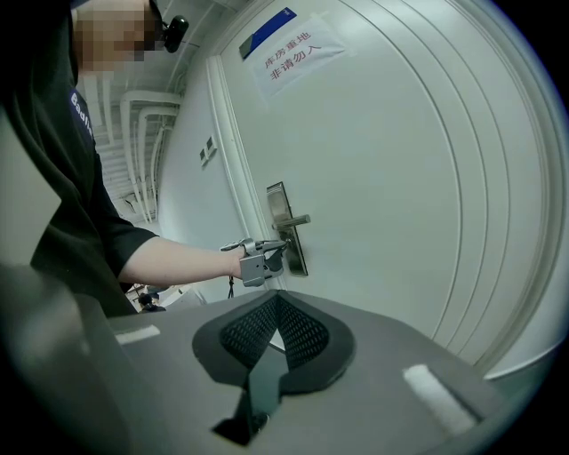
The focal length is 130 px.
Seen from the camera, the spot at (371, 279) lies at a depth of 32.9 cm.
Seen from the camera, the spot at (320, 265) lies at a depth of 42.3 cm.
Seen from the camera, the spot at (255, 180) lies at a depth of 48.5 cm.
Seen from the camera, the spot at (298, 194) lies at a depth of 40.0 cm.
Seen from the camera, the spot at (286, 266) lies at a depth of 51.4 cm.
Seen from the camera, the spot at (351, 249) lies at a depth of 34.6 cm.
